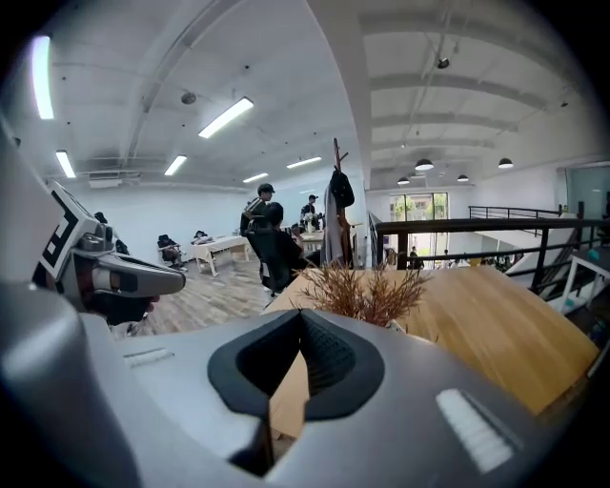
(1) Guess how far the spot at pixel x=347, y=187 is from the lens.
Solution: 99.6 cm
(2) Guess how far the spot at pixel x=335, y=247 is from the lens.
Solution: 116.5 cm
(3) Guess how far the spot at pixel x=264, y=215 is from the lens.
Solution: 138.4 cm
